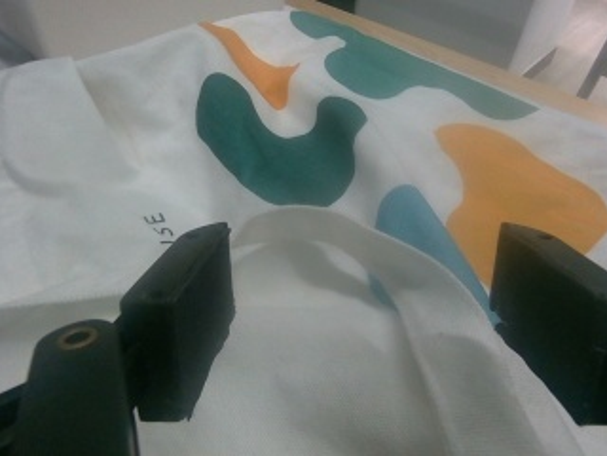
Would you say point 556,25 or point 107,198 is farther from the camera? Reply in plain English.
Of point 556,25 and point 107,198, the one with the larger depth is point 556,25.

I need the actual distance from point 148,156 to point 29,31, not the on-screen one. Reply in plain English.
A straight line from point 148,156 to point 29,31 would be 216 mm long.

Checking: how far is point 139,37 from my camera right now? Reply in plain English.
Point 139,37 lies at roughly 397 mm from the camera.

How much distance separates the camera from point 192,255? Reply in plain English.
In camera coordinates, point 192,255 has a depth of 83 mm.

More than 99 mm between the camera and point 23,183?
Yep.

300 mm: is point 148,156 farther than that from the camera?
Nope.

